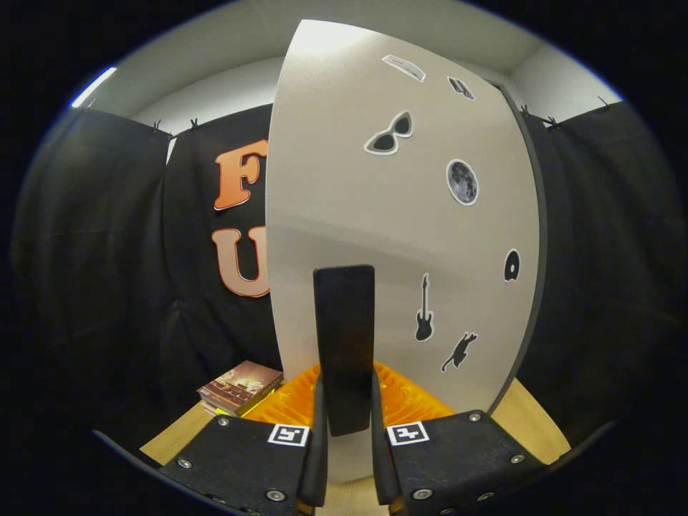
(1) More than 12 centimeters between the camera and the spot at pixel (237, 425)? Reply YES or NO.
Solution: NO
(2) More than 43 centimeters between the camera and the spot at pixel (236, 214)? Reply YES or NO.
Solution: YES
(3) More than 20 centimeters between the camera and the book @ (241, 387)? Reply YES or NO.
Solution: YES
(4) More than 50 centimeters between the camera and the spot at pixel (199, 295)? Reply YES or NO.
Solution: YES
